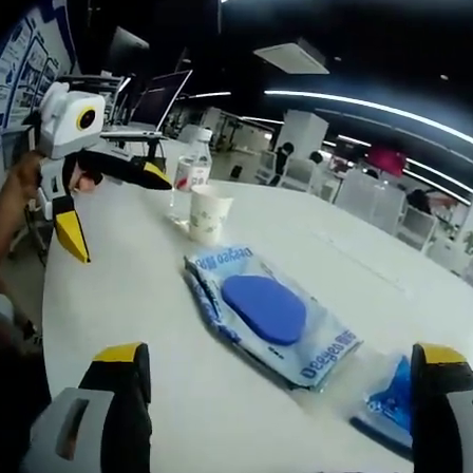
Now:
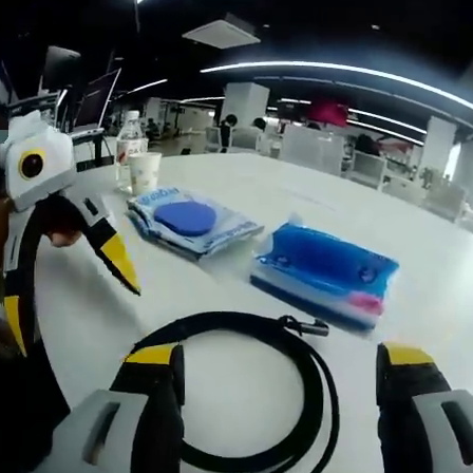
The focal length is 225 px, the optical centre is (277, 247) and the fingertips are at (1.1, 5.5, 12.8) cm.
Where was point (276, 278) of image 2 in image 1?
[385, 426]
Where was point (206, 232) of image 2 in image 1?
[297, 341]
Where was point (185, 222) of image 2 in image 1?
[268, 320]
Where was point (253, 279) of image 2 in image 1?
[357, 421]
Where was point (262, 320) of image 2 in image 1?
out of view
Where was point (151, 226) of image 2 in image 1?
[222, 316]
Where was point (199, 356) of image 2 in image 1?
out of view
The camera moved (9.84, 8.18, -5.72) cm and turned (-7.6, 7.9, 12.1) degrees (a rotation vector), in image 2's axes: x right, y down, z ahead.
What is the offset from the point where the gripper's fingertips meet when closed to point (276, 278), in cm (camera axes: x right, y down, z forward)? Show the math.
Same point in image 1: (385, 426)
Lens distortion: too large to triangulate
Estimated depth ≈ 21.7 cm
Right of the camera = (x - centre x) · depth / focal length = (276 - 277) · 21.7 / 225 = -0.1 cm
Down from the camera = (y - centre y) · depth / focal length = (278 - 247) · 21.7 / 225 = 3.0 cm
From the fingertips = (right, down, depth) - fingertips = (-0.1, 3.0, 21.7) - (1.1, 5.5, 12.8) = (-1.2, -2.5, 8.9) cm
Between the fingers? no
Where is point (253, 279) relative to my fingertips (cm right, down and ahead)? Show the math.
Same point in image 1: (357, 421)
Lens distortion: too large to triangulate
Estimated depth ≈ 22.8 cm
Right of the camera = (x - centre x) · depth / focal length = (253 - 277) · 22.8 / 225 = -2.4 cm
Down from the camera = (y - centre y) · depth / focal length = (279 - 247) · 22.8 / 225 = 3.2 cm
From the fingertips = (right, down, depth) - fingertips = (-2.4, 3.2, 22.8) - (1.1, 5.5, 12.8) = (-3.5, -2.3, 10.0) cm
Between the fingers? no
